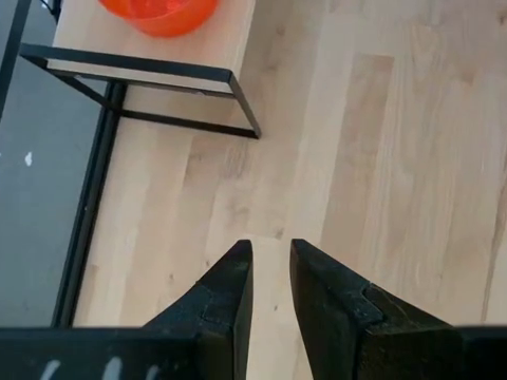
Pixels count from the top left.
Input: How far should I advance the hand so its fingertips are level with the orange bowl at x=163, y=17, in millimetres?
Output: 216
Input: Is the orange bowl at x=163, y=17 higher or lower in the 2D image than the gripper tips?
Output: higher
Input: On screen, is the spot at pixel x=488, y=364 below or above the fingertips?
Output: below
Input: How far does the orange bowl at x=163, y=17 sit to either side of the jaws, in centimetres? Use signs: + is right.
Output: -7.8
